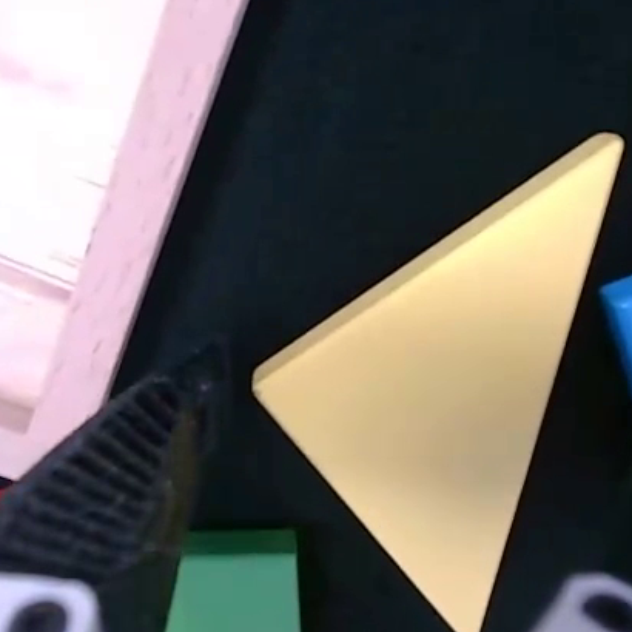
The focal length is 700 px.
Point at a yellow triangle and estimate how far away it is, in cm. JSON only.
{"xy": [452, 376], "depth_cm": 11.9}
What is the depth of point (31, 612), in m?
0.073
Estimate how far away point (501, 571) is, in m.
0.138
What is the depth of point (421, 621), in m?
0.143
